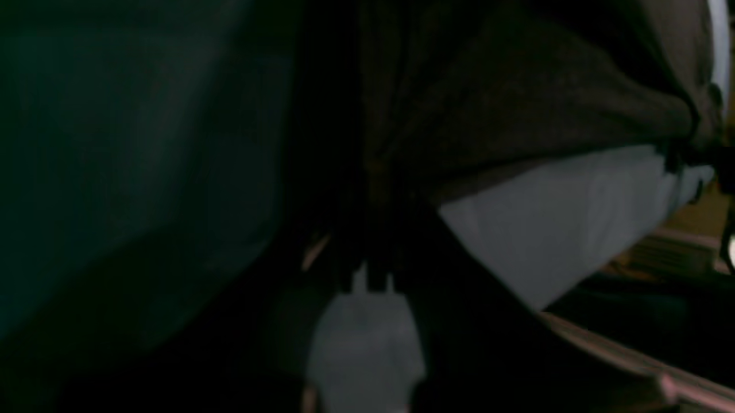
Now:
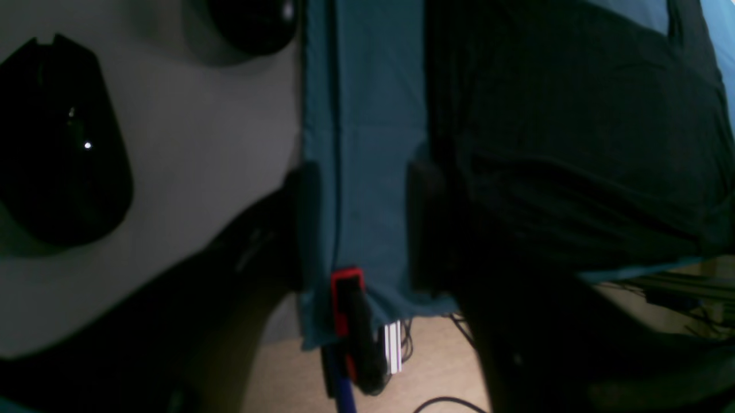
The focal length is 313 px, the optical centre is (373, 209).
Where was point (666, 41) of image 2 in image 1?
out of view
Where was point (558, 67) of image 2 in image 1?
out of view
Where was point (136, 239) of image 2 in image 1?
out of view
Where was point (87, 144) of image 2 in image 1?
out of view
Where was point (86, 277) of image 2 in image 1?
out of view
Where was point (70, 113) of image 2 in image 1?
out of view
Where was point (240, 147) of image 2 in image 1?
out of view
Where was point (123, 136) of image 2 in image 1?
out of view
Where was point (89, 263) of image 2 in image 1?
out of view
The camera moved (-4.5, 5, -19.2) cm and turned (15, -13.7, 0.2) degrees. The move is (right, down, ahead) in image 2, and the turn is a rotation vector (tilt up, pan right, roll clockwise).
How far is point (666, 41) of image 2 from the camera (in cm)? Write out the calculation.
Match in image 1: out of view, so can't triangulate
Depth by eye: about 45.3 cm
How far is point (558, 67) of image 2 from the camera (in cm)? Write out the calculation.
Match in image 1: out of view, so can't triangulate
Depth by eye: about 36.9 cm
